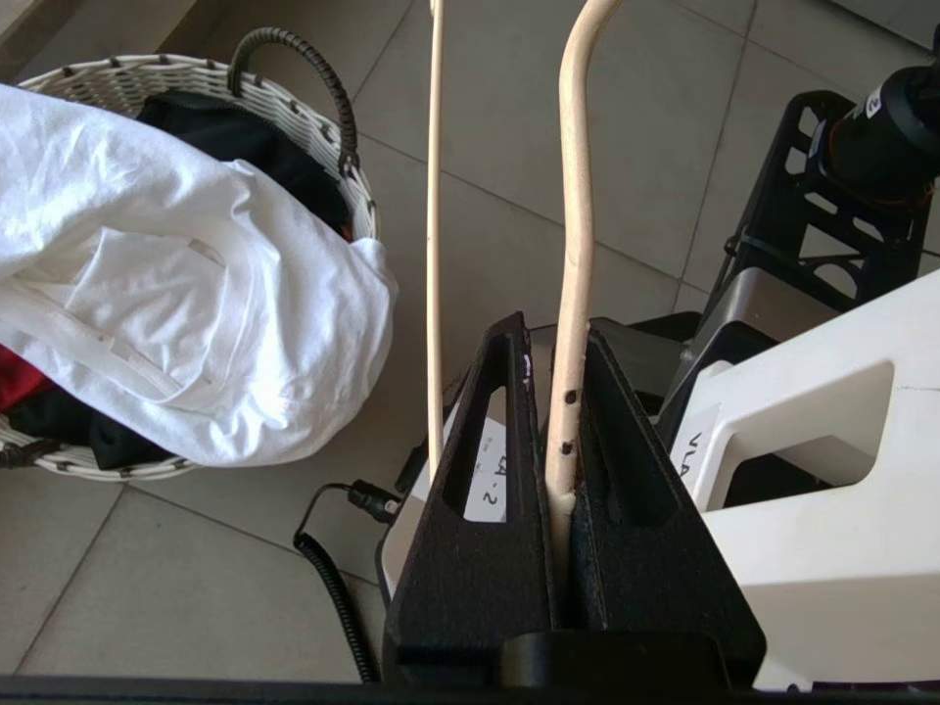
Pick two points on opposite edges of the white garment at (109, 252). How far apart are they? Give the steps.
True size ≈ 19.4 cm
Endpoints: (56, 382), (159, 131)
Size in the image = √((159 − 56)² + (382 − 131)²) = 271 px
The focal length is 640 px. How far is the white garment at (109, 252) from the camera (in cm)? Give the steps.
Depth = focal length × true size / size in the image = 640 × 19.4 / 271 = 45.8 cm
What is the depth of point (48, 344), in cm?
44.1
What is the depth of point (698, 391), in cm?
46.4
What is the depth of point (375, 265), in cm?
54.2
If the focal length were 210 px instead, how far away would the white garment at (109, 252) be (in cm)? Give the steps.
Depth = focal length × true size / size in the image = 210 × 19.4 / 271 = 15.0 cm
